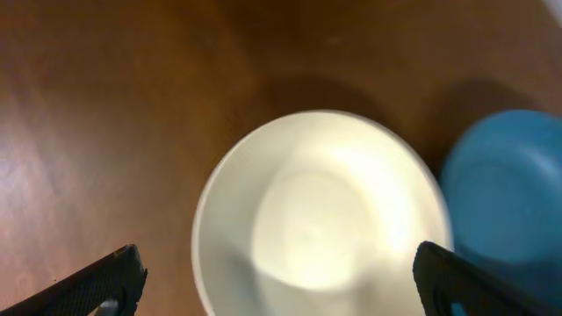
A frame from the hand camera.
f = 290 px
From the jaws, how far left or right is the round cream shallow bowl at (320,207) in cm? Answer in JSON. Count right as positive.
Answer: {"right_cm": 3.7}
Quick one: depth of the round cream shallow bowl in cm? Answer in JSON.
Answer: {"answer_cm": 26.6}
